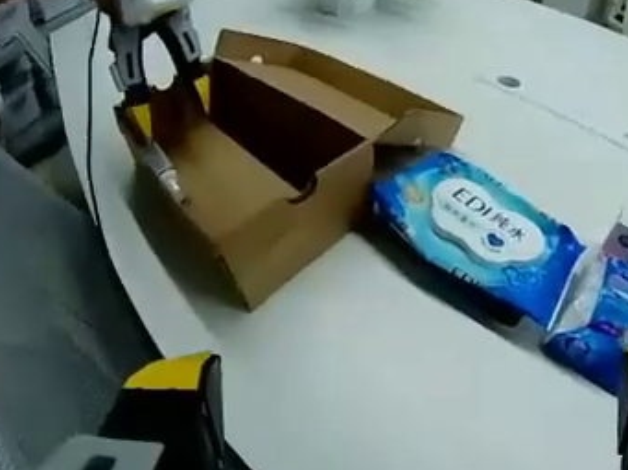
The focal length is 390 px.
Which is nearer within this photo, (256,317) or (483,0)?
(256,317)

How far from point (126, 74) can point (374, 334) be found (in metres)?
0.345

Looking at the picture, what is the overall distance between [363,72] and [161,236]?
32.9cm

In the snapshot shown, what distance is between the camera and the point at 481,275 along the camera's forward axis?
27.6cm

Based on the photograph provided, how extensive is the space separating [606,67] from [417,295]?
0.659m

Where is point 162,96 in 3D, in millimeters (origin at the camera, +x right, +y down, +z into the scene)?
(-204, -166, 453)

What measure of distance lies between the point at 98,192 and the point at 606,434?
593 mm

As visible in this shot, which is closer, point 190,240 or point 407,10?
point 190,240

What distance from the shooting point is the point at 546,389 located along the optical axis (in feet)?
0.782

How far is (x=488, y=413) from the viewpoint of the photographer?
239 mm

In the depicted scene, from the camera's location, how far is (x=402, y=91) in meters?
0.449

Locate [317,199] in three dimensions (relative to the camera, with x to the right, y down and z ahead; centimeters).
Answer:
(0.3, -2.7, 30.5)

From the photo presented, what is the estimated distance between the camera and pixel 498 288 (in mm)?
267

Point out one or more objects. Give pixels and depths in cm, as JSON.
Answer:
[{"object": "white bench", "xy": [435, 435], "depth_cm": 23.8}, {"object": "wet-wipe pack", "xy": [476, 236], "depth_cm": 29.3}]

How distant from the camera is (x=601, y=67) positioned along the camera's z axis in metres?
0.554

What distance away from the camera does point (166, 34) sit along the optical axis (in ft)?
1.183

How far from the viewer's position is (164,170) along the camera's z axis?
1.363 feet
